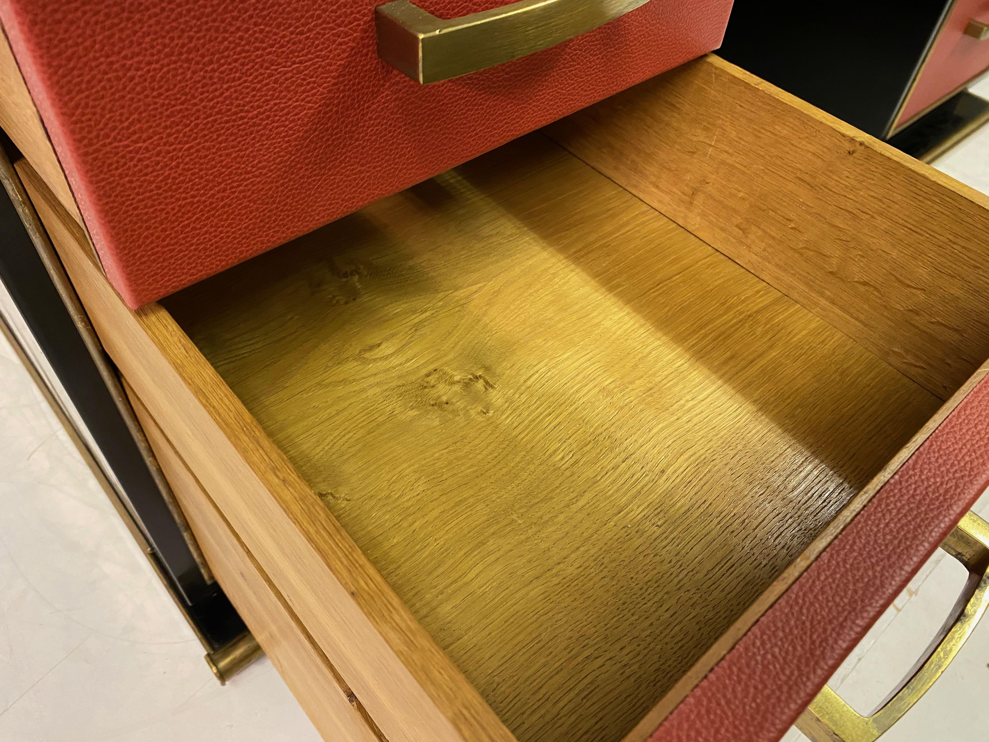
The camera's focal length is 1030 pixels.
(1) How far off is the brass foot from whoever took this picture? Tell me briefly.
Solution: Somewhere near 869 millimetres.
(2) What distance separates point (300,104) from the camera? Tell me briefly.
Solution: Looks like 494 millimetres.
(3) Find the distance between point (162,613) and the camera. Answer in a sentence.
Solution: The camera is 896 millimetres from point (162,613).
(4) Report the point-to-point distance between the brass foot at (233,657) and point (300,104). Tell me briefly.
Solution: Somewhere around 541 millimetres.
